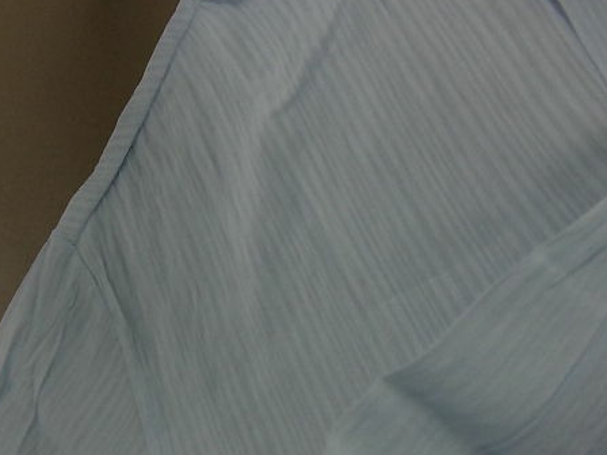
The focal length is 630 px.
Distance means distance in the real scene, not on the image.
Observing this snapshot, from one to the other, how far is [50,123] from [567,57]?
0.827 ft

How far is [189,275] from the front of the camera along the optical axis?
289 millimetres

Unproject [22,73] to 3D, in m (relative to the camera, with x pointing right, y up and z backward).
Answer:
(-0.158, 0.087, -0.342)

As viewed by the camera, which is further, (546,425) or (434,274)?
(434,274)

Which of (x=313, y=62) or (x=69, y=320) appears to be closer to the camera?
(x=313, y=62)

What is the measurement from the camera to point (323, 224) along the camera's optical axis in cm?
26.8

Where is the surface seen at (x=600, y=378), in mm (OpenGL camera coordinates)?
(99, -50, -216)

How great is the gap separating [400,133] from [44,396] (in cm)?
21.7

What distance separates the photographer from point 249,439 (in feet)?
0.880

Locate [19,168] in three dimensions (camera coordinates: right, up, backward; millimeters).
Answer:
(-156, 32, -336)

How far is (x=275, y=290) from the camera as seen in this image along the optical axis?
0.893ft

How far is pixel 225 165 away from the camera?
288 millimetres

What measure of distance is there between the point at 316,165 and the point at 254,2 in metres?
0.087

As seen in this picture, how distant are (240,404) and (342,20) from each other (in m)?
0.173

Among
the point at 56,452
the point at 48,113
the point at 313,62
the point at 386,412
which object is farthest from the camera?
the point at 48,113

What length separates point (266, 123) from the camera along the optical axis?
11.14 inches

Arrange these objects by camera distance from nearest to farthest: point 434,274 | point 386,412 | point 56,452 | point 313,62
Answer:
point 386,412
point 434,274
point 313,62
point 56,452

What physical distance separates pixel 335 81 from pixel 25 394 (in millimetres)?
221

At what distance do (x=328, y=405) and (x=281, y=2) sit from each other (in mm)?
181

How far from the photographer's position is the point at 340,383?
0.257 metres

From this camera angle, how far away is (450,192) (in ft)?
0.823

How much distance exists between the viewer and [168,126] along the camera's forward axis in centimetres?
30.3

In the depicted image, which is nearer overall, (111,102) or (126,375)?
(126,375)
